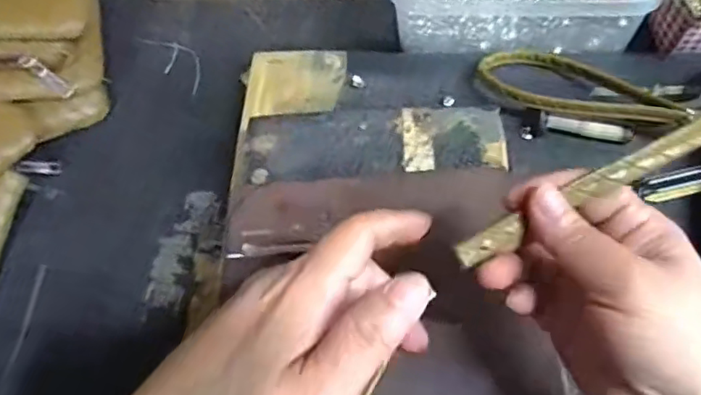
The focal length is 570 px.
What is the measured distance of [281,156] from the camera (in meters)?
0.372

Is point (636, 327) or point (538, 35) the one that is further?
point (538, 35)

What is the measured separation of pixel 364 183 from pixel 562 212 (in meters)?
0.150

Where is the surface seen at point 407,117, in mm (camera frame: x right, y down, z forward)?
(38, -53, 373)

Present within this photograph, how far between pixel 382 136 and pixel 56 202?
9.72 inches

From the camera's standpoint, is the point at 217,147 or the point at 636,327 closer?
the point at 636,327

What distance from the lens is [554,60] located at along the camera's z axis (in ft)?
1.325

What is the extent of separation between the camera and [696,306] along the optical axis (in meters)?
0.201

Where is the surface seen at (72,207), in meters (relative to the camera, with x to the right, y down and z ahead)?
(-0.197, 0.006, 0.445)

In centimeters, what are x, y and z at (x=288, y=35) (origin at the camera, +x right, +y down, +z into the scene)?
(-5.0, -13.5, 47.7)

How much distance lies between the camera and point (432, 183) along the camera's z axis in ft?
1.142

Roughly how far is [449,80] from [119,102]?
10.16 inches

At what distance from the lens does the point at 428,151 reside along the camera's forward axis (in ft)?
1.189

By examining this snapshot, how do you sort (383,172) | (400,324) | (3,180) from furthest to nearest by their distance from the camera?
1. (3,180)
2. (383,172)
3. (400,324)

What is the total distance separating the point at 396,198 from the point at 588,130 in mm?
152

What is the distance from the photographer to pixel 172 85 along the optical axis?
47.2 cm

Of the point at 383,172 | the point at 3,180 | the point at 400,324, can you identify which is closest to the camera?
the point at 400,324

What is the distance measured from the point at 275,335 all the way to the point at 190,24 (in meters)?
0.372

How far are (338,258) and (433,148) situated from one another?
0.562 feet

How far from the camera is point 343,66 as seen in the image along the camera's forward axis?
43.2 cm

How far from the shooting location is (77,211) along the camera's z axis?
1.453 feet

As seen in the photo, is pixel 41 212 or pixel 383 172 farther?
pixel 41 212

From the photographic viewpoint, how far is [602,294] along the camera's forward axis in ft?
0.676
